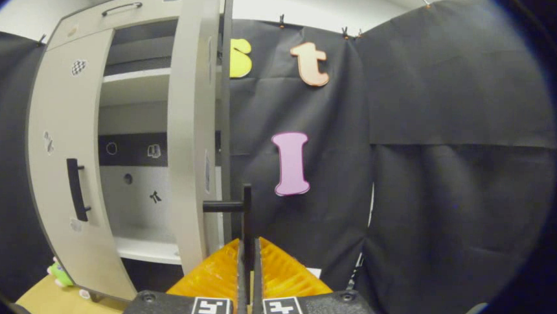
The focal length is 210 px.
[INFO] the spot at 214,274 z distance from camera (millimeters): 85
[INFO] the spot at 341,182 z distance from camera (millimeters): 849
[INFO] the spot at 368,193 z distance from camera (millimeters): 919
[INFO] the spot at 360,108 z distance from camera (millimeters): 902
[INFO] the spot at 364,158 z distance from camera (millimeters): 910
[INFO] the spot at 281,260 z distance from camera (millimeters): 104
